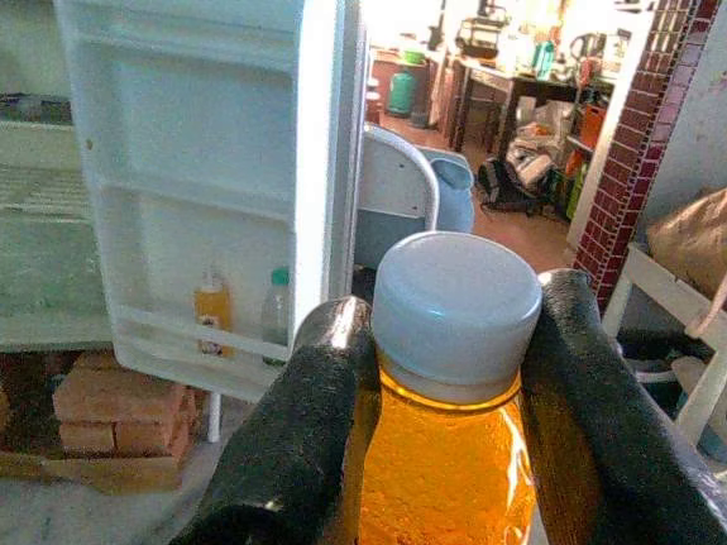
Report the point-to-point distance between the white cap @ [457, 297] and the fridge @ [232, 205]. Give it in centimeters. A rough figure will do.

72 cm

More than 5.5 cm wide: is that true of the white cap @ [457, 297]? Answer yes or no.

No

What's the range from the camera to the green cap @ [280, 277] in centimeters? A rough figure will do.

83 cm

